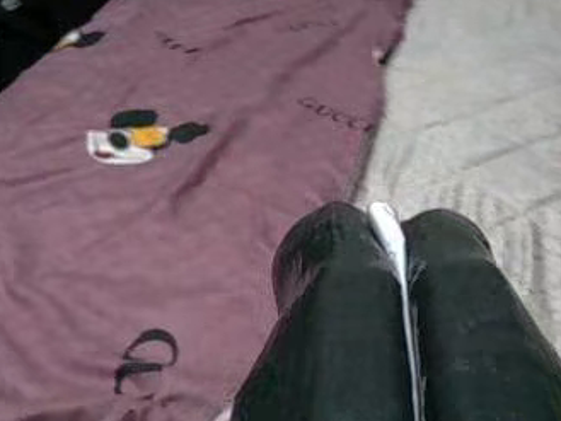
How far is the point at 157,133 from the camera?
77.6cm

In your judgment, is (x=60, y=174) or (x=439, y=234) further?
(x=60, y=174)

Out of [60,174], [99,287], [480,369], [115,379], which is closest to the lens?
[480,369]

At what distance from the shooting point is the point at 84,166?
0.737 m

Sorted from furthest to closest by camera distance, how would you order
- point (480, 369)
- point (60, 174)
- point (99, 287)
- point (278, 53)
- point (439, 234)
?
1. point (278, 53)
2. point (60, 174)
3. point (99, 287)
4. point (439, 234)
5. point (480, 369)

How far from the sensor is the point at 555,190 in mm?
708

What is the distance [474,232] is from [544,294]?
1.803 ft

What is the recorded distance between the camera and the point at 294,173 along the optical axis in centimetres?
70.4

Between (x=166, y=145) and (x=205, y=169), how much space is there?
0.070m

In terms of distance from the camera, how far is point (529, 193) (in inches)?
27.82

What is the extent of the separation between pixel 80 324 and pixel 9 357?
5.5cm

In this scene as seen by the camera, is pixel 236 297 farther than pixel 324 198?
No

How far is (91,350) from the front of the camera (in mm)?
533

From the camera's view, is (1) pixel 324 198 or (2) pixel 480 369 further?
(1) pixel 324 198

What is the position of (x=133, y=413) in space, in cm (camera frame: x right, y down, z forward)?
(-9.4, 13.2, 45.5)

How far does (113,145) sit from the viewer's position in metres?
0.764

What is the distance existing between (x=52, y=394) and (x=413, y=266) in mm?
466

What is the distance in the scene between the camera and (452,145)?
779 mm

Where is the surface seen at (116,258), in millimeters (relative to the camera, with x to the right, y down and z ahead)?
(-143, 42, 617)

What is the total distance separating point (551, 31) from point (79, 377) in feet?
2.755

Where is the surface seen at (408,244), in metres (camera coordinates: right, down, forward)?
(0.016, 0.004, 0.087)

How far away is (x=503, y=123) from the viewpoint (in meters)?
0.811

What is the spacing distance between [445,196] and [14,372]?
1.416 feet
